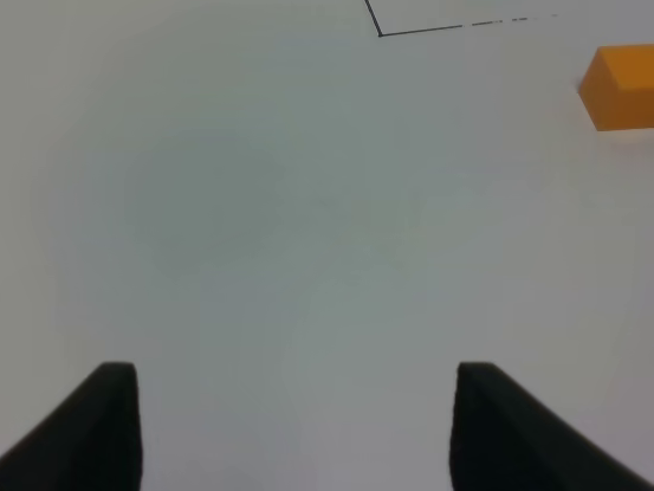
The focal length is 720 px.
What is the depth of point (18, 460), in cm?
8.5
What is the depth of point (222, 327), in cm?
30.6
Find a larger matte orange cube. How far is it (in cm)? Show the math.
Pixel: (621, 86)
Opposite edges: (616, 46), (616, 129)
Apparent size = 129 - 46 = 83 px
Real size ≈ 4.3 cm
Depth = focal length × real size / apparent size = 720 × 4.3 / 83 = 37.3 cm
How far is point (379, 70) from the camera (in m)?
0.42
